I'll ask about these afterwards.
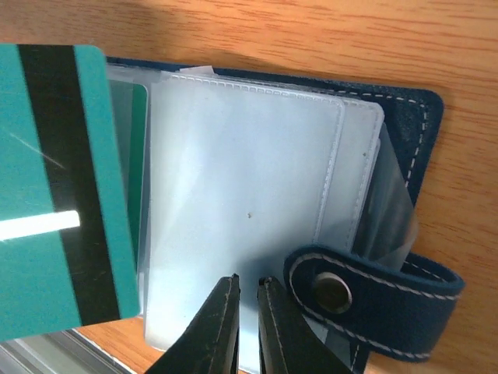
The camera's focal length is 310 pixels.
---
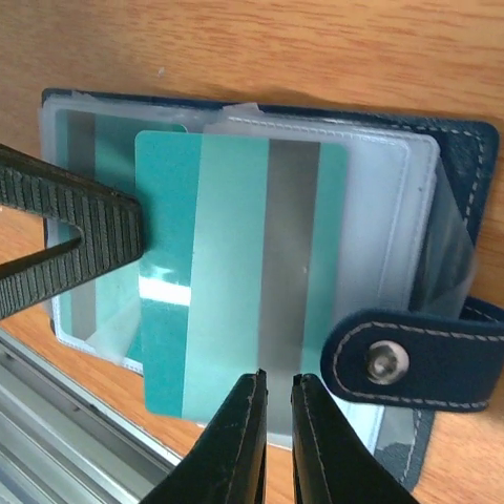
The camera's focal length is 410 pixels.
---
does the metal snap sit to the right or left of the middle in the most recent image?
Right
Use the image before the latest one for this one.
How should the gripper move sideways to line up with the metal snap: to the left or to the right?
Right
